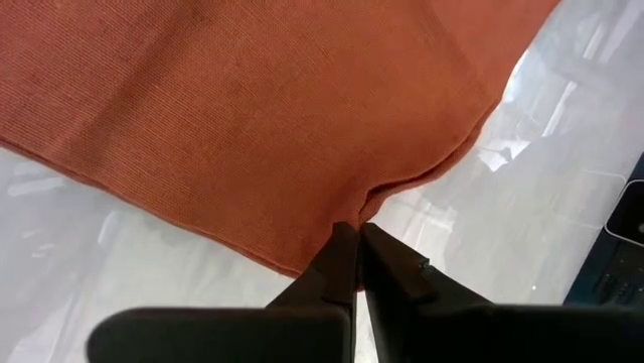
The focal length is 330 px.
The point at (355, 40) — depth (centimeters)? 11.8 cm
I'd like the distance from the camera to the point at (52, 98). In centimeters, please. 8.6 cm
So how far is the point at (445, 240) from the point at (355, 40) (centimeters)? 11.0 cm
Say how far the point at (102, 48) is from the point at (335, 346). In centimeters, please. 9.7 cm
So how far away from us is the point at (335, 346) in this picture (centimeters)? 3.6 cm
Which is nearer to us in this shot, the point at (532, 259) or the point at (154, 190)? the point at (154, 190)
